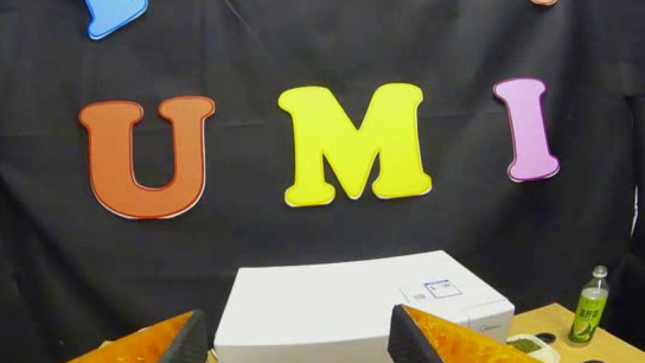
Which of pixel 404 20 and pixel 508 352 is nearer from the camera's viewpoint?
pixel 508 352

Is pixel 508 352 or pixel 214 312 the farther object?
pixel 214 312

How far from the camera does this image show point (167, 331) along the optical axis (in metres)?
0.133

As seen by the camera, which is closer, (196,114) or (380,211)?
(196,114)

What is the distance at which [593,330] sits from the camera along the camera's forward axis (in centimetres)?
58.1

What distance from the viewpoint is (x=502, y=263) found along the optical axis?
3.060 feet

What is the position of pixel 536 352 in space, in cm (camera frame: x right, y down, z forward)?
(44.5, 41.0, 62.0)

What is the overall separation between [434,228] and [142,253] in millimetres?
692

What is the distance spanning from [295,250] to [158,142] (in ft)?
1.367

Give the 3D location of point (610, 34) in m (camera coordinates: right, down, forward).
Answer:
(0.939, -0.502, 0.869)

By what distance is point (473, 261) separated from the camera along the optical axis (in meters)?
0.917

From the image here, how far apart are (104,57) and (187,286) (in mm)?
641

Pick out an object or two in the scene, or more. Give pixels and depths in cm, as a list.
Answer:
- bottle (591, 304): 57.7 cm
- microwave oven (342, 336): 44.8 cm
- food tray (530, 345): 65.1 cm

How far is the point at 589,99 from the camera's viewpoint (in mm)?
894

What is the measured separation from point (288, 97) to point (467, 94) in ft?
1.492

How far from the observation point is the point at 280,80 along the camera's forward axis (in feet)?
2.712

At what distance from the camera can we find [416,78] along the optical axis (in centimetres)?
87.6

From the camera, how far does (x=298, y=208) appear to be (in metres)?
0.851
